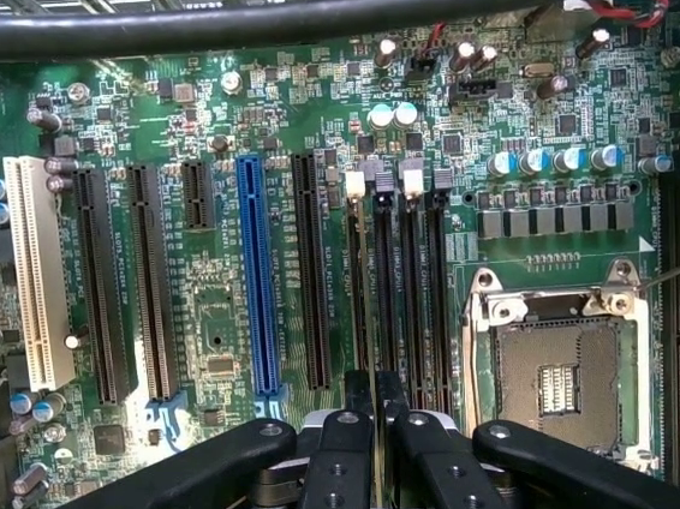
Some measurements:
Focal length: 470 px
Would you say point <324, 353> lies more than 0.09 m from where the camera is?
Yes.

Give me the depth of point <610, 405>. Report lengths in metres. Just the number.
0.19

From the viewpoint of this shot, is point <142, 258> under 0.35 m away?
Yes.

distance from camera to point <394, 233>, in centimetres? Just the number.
19

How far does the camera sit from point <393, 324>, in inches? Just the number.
7

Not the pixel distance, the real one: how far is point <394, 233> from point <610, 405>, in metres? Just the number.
0.11

